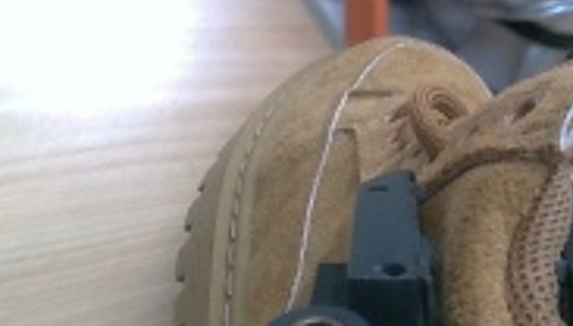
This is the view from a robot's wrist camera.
Pixel 76,73 is how far from the camera in centimeters?
Close to 32.4 centimeters.

Which lies at the greater depth: pixel 521,289 or pixel 161,227?
Pixel 161,227.

Work out how far pixel 17,26 is from the camera's viewpoint. Report lengths in centimeters.
Estimated at 33.5 centimeters.

For pixel 486,192 and pixel 154,155, which is farther from the camera?
Pixel 154,155.

Check: pixel 73,161 nearer than 23 centimeters to camera? Yes or no?
No

how far away is pixel 521,289 from pixel 73,161
Report lengths in centimeters.
They're about 23.4 centimeters apart.

How far is pixel 17,26 from pixel 486,192 in centimeters?
My estimate is 28.4 centimeters.

